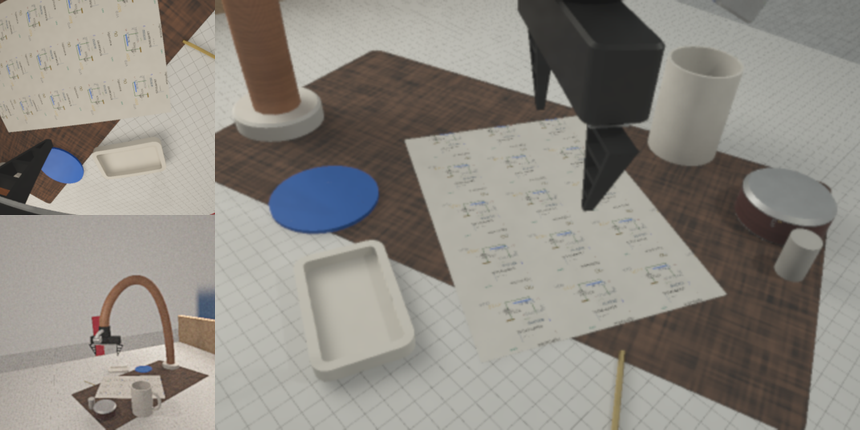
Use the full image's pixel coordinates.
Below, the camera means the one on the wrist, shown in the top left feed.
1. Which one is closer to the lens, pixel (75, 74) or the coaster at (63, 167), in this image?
pixel (75, 74)
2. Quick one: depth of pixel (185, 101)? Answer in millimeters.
242 millimeters
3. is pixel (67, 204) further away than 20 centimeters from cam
yes
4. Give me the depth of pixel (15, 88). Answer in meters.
0.278 meters
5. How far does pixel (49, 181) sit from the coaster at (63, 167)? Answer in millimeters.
77 millimeters
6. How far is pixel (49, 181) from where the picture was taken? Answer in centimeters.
37.8 centimeters
